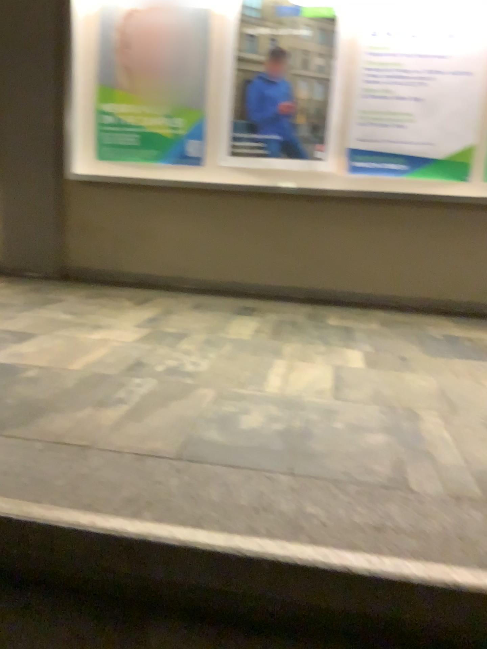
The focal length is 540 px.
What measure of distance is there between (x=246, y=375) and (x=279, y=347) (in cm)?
52

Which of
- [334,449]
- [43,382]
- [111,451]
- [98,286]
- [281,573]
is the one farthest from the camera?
[98,286]

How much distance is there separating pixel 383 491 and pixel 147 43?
368 centimetres

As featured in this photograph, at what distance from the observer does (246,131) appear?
3.90m

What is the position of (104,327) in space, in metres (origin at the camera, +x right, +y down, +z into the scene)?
(-0.68, 0.05, 2.68)

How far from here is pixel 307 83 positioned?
3.77 m

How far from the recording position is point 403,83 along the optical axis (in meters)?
3.64

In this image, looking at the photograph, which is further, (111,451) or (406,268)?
(406,268)

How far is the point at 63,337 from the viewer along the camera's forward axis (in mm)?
2410

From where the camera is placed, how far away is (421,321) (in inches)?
134

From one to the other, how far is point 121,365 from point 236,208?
7.35ft

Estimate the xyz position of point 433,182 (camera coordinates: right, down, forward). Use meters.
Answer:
(1.28, -0.91, 3.66)

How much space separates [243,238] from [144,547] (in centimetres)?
323

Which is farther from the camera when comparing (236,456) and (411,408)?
(411,408)

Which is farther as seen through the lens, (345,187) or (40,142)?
(40,142)

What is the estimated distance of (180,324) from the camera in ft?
9.55

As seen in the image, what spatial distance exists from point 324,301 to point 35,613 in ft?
10.5

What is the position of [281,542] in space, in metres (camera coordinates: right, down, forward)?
(0.07, 0.42, 1.01)

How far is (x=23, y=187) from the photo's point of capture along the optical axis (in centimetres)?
412

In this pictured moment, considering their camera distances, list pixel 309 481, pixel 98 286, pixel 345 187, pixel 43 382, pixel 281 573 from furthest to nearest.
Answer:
1. pixel 98 286
2. pixel 345 187
3. pixel 43 382
4. pixel 309 481
5. pixel 281 573

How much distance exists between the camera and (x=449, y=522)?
3.74ft

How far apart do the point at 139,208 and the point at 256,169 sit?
3.16ft

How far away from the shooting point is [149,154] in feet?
13.4
